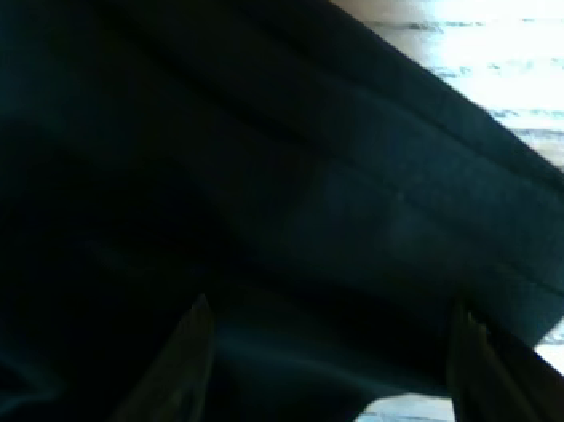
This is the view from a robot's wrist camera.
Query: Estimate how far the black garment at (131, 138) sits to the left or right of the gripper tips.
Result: Probably 39 millimetres to the left.
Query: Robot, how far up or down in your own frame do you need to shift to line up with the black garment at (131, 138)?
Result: Looks like 27 millimetres up.
